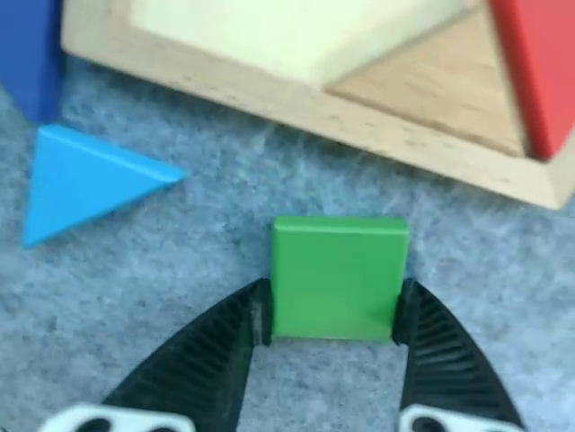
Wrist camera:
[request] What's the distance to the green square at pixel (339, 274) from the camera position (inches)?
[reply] 4.2 in
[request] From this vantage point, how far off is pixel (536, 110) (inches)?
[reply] 3.5 in
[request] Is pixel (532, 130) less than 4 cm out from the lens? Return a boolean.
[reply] False
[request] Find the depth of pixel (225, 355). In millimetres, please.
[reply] 92 mm
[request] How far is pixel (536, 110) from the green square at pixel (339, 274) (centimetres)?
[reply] 5.9 cm
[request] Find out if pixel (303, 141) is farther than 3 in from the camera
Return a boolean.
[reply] True
